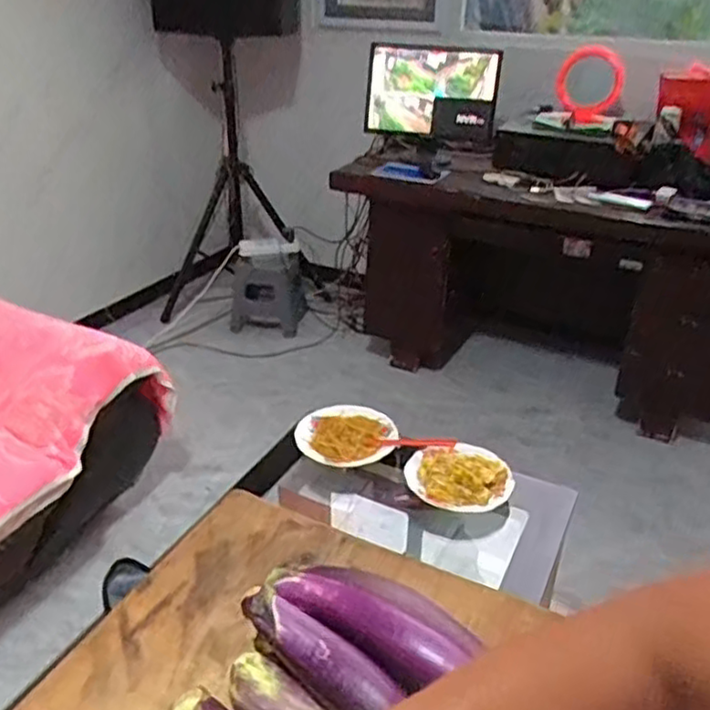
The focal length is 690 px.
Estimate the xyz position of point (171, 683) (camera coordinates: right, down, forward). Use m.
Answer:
(-0.157, 0.280, 0.588)

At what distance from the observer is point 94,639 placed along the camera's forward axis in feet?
2.01

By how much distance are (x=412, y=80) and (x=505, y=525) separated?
1.45 m

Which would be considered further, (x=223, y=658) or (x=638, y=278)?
(x=638, y=278)

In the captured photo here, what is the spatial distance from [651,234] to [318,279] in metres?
1.40

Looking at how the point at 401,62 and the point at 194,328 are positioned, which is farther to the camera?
the point at 194,328

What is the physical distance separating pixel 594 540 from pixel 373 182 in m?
1.27

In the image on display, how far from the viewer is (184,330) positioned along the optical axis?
2832 mm

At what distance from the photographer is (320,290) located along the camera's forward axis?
2975 millimetres

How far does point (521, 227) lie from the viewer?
7.252ft

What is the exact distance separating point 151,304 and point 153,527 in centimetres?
123.6

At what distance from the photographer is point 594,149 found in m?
2.34

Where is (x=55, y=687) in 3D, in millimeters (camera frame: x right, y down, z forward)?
(-251, 278, 576)

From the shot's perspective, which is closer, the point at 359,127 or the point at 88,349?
the point at 88,349

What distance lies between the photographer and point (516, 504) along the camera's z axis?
1.28 meters

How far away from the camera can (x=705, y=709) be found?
1.053 feet

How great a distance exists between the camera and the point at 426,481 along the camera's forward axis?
1.27m

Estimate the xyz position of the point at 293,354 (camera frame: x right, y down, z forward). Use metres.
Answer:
(-0.245, -0.002, 2.738)

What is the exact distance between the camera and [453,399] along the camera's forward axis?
8.070ft

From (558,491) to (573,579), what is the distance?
2.149ft

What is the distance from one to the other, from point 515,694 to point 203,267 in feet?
8.63

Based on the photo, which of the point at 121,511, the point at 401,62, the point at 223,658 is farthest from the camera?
the point at 401,62

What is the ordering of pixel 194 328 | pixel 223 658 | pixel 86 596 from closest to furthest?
pixel 223 658 → pixel 86 596 → pixel 194 328
